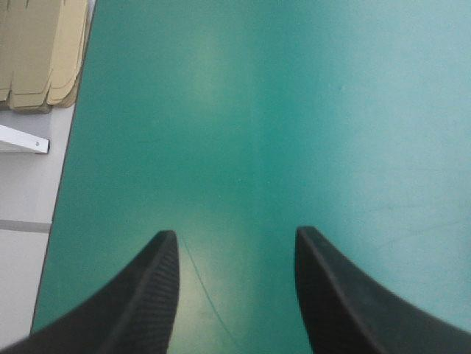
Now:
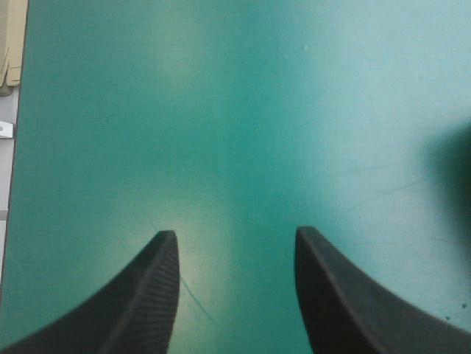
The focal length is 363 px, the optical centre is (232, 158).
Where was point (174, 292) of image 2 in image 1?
on the gripper
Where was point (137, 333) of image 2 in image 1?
on the gripper
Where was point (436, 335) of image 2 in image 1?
on the gripper
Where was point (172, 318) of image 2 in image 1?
on the gripper
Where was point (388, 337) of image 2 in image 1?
on the gripper
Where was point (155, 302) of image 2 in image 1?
on the gripper
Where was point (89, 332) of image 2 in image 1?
on the gripper
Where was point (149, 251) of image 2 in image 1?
on the gripper
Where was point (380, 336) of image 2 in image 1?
on the gripper
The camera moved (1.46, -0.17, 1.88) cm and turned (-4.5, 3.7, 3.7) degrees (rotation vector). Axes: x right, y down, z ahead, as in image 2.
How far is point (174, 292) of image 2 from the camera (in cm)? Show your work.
Same point in image 1: it moves with the camera, so can't triangulate
Depth by eye ~ 11.0 cm
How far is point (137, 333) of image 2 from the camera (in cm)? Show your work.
Same point in image 1: it moves with the camera, so can't triangulate
Depth by eye ~ 7.6 cm
